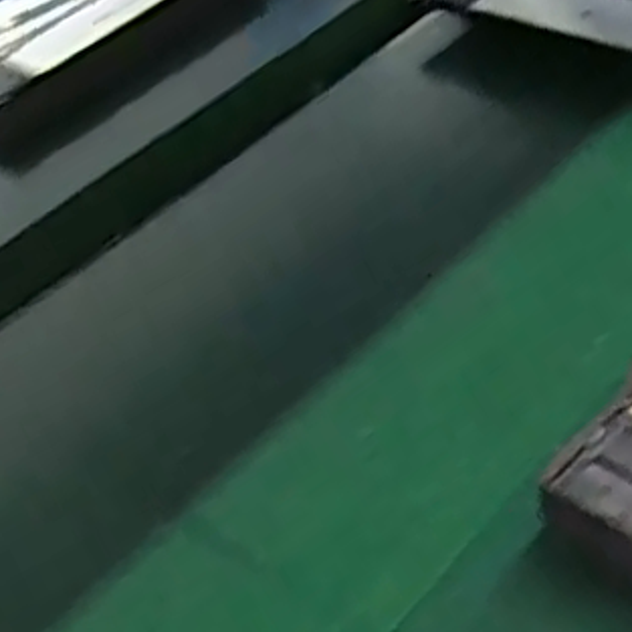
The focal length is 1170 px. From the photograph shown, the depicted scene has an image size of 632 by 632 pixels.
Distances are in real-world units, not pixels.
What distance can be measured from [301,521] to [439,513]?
5.6 centimetres

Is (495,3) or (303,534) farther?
(495,3)

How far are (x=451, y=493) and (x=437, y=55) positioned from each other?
15.04 inches

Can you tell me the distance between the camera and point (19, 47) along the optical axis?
31.94 inches

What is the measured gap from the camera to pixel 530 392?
507mm

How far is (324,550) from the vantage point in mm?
463

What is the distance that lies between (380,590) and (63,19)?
0.542 m

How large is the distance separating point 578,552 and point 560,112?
356mm

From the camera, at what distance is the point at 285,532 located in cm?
47.1

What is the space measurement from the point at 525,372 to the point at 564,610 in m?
0.129

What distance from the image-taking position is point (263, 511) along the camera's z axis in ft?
1.568

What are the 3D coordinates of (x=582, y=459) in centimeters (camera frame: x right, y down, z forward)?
(9.4, 5.1, 40.6)

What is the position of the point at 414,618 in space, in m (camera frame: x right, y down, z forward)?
(0.037, 0.113, 0.432)

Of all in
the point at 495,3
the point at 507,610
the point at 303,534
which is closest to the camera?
the point at 507,610

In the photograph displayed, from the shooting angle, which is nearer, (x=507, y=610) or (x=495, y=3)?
(x=507, y=610)

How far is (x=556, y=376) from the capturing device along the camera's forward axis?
0.519m

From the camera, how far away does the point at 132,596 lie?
1.533 feet

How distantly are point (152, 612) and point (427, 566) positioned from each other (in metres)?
0.110

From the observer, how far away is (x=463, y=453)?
481mm

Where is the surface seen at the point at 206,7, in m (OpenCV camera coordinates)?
(-0.079, -0.226, 0.871)

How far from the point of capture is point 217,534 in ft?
1.557

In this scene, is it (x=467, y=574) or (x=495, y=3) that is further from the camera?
(x=495, y=3)

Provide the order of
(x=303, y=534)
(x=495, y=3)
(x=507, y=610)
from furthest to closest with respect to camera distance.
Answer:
(x=495, y=3) > (x=303, y=534) > (x=507, y=610)
